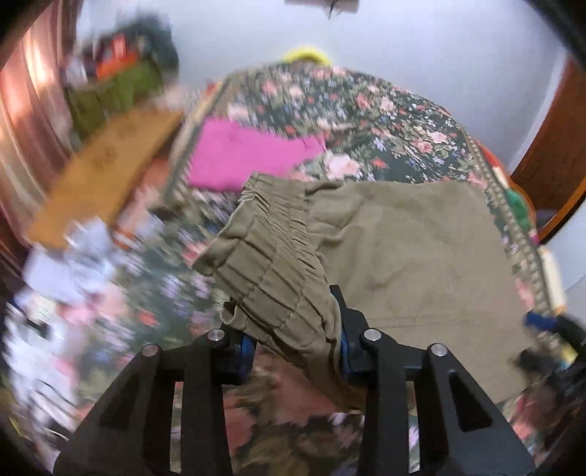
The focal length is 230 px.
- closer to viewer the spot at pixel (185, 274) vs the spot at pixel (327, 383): spot at pixel (327, 383)
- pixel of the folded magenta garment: (245, 154)
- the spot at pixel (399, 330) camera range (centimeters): 12.8
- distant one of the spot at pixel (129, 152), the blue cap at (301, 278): not visible
